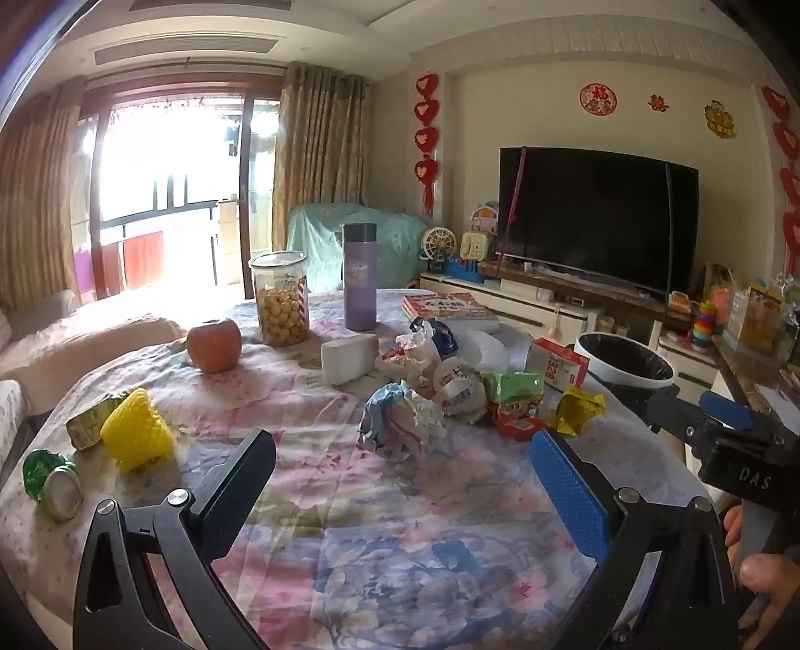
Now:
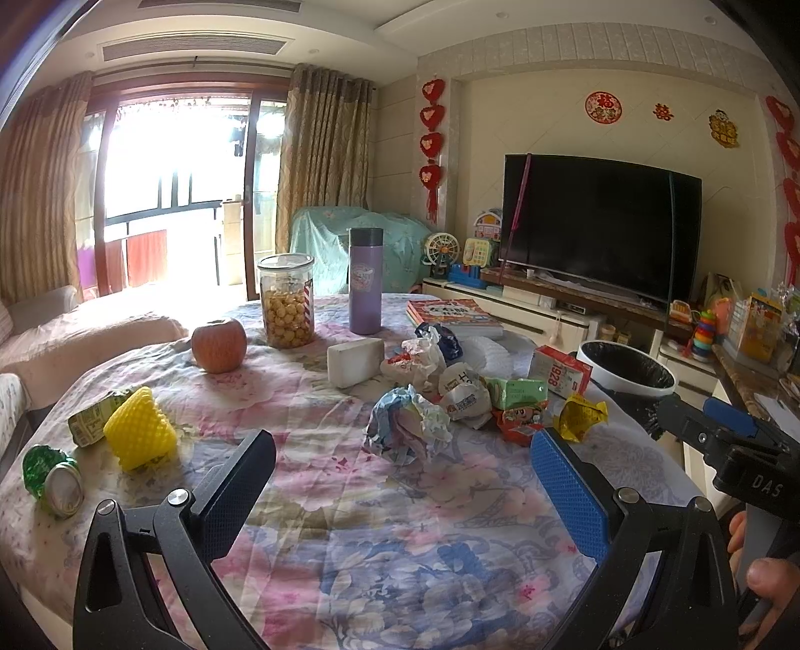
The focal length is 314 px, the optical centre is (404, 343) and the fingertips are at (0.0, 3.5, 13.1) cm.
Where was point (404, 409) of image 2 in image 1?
[396, 404]
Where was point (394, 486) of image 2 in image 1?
[389, 483]
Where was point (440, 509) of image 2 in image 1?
[435, 506]
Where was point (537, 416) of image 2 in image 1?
[533, 410]
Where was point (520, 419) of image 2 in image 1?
[516, 413]
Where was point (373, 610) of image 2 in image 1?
[367, 609]
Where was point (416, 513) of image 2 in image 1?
[411, 510]
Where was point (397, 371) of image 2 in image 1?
[392, 367]
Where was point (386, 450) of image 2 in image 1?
[380, 447]
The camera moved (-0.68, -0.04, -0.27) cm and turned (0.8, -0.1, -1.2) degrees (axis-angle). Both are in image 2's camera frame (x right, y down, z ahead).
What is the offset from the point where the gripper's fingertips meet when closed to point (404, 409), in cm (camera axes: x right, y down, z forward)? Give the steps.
In image 1: (396, 404)
Lens distortion: small
With the camera's turn undone = (396, 404) rotated by (-0.8, 0.1, 1.2) degrees = (395, 408)
Disparity in x = 395 − 404 = -9 px, too small to triangulate
Estimated depth ≈ 26.8 cm
Right of the camera = (x − centre x) × depth / focal length = (404 − 404) × 26.8 / 314 = 0.0 cm
Down from the camera = (y − centre y) × depth / focal length = (409 − 343) × 26.8 / 314 = 5.6 cm
From the fingertips = (right, down, depth) − fingertips = (0.0, 5.6, 26.8) − (0.0, 3.5, 13.1) = (0.0, 2.1, 13.7) cm
Between the fingers? no
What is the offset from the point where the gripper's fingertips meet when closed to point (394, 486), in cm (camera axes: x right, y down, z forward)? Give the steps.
In image 1: (389, 483)
Lens distortion: small
With the camera's turn undone = (389, 483) rotated by (-0.8, 0.1, 1.2) degrees = (386, 488)
Disparity in x = 386 − 394 = -8 px, too small to triangulate
Estimated depth ≈ 25.6 cm
Right of the camera ≈ -0.9 cm
Down from the camera ≈ 12.6 cm
From the fingertips = (right, down, depth) − fingertips = (-0.9, 12.6, 25.6) − (0.0, 3.5, 13.1) = (-0.9, 9.1, 12.5) cm
Between the fingers? no
